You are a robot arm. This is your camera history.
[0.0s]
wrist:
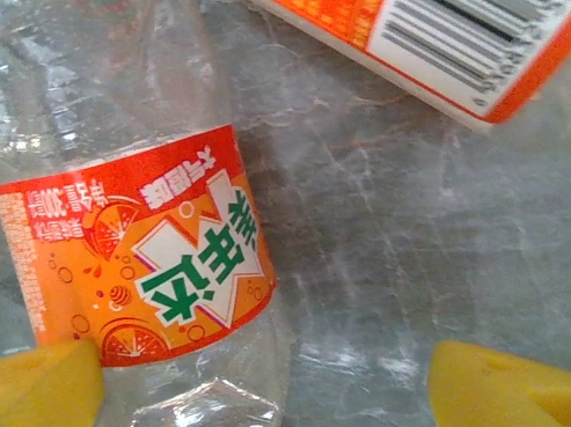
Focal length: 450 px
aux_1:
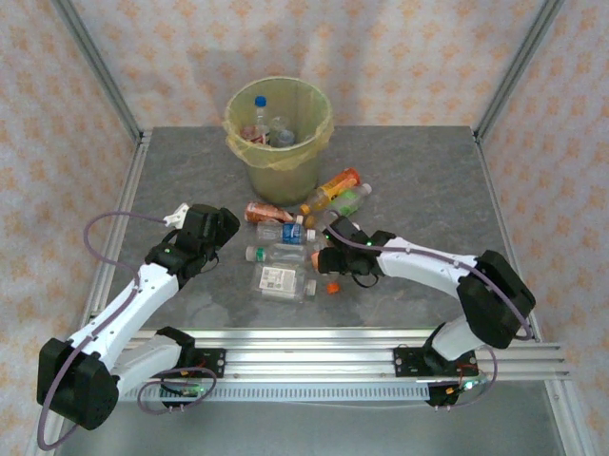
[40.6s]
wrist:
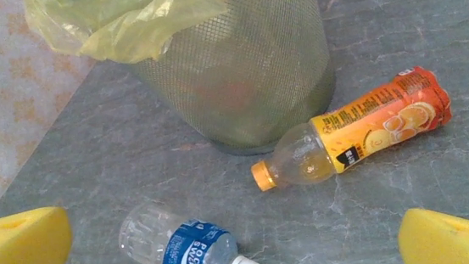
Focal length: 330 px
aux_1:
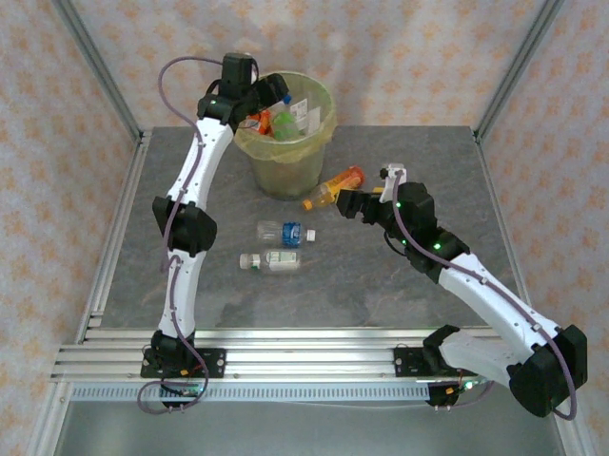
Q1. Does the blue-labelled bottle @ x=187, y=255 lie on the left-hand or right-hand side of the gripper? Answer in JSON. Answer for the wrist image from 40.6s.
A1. {"answer": "left"}

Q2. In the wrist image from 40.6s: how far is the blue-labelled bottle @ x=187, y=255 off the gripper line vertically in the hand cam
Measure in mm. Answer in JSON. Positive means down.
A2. {"down_mm": 194}

